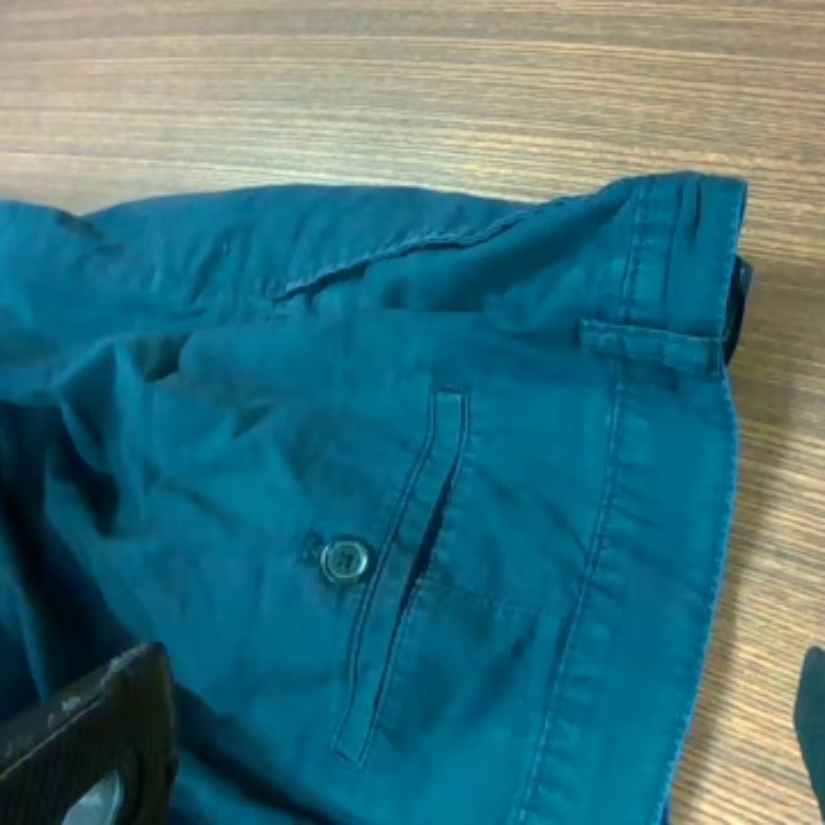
To line up with the button near <344, 551>, the gripper must shift left.
Along the tool axis, the button near <344, 551> sits beyond the tool tip by 133 millimetres.
